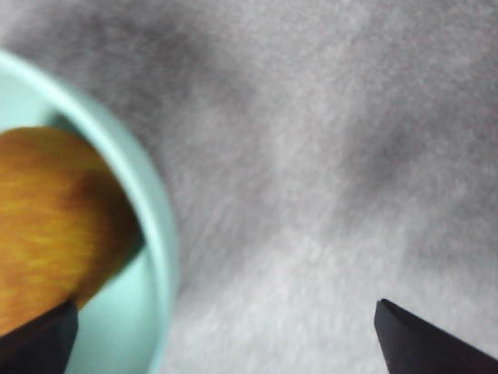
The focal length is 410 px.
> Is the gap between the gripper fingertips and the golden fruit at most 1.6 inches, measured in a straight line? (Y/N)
N
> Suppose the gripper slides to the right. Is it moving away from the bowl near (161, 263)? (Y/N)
Y
